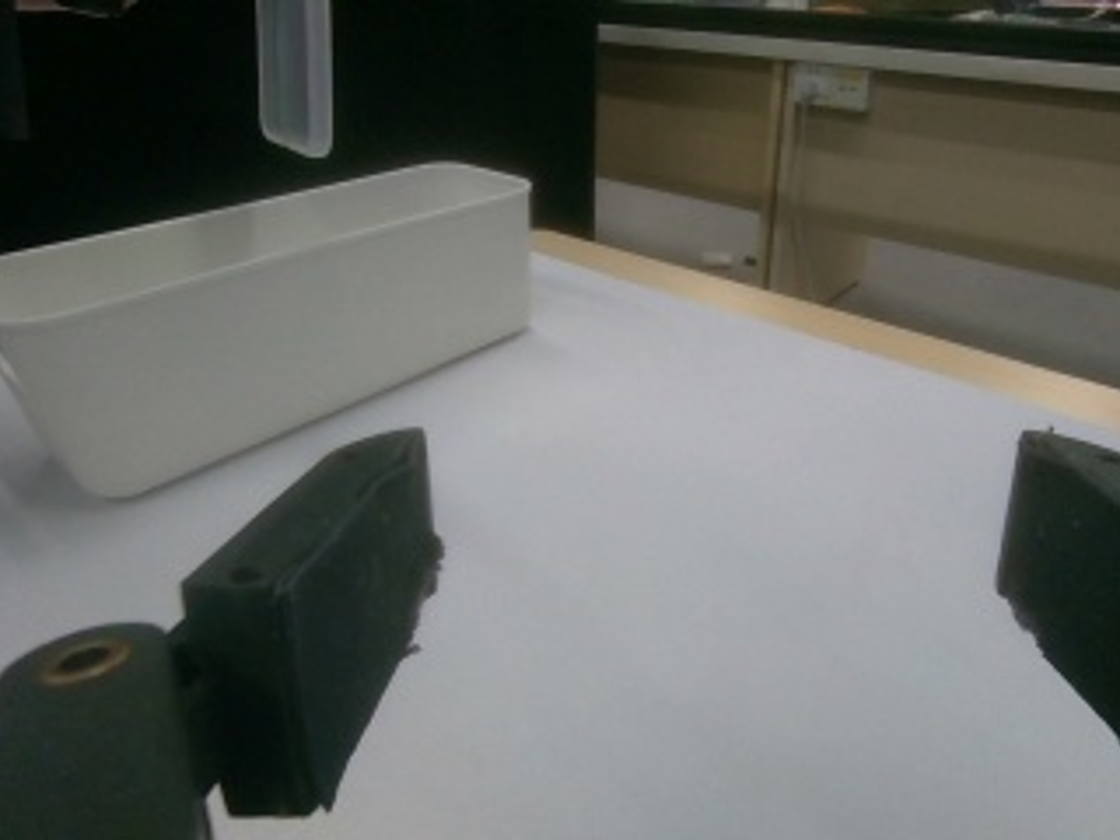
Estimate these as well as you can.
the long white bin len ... 0.260 m
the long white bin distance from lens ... 0.336 m
